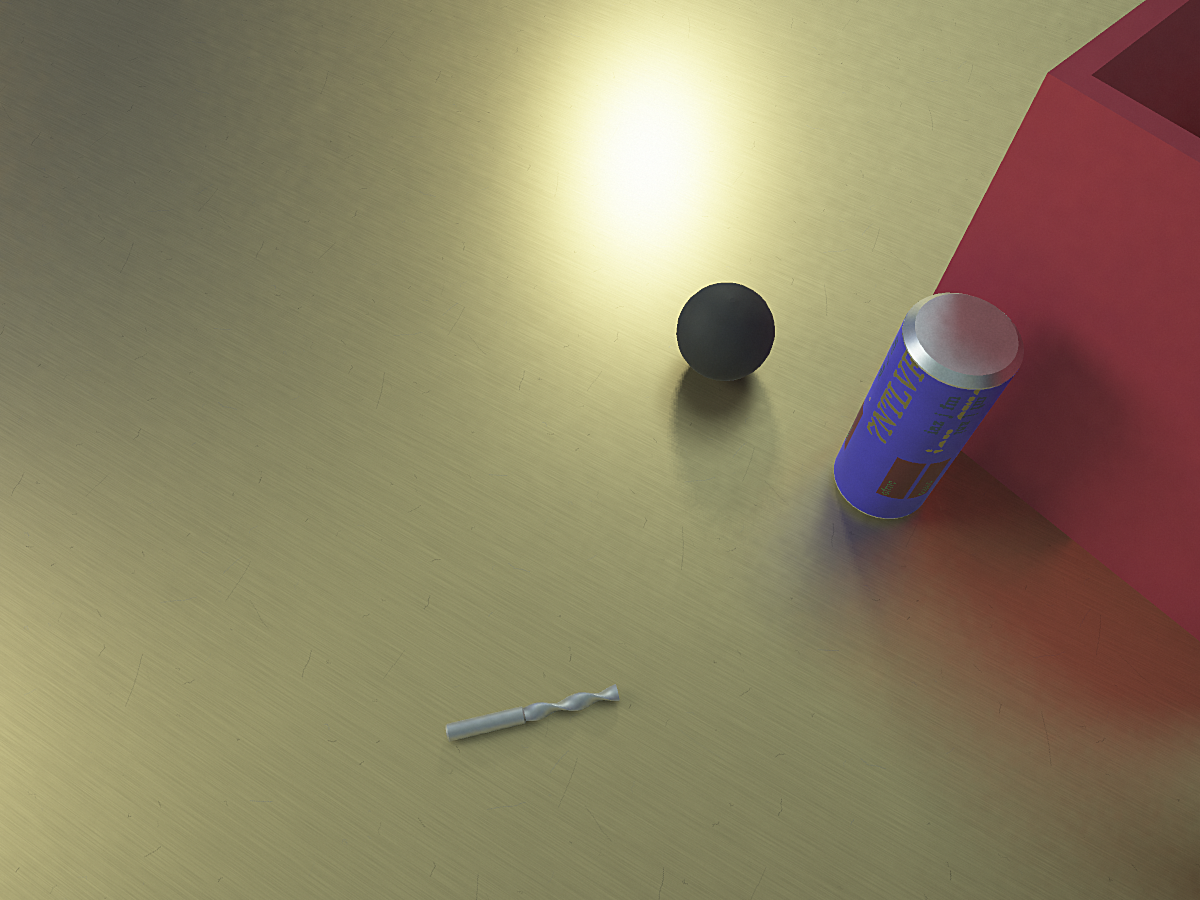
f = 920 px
true distance the ball at (725, 331) to the can at (926, 402) (meters): 0.130
the ball at (725, 331)-the can at (926, 402) closer to camera: can
the point at (1096, 422) z distance from camera (meters): 0.443
closer one (the point at (1197, 532), the point at (1132, 221)): point at (1132, 221)
spatial distance the point at (1132, 221) to the point at (1096, 422) (meters): 0.110
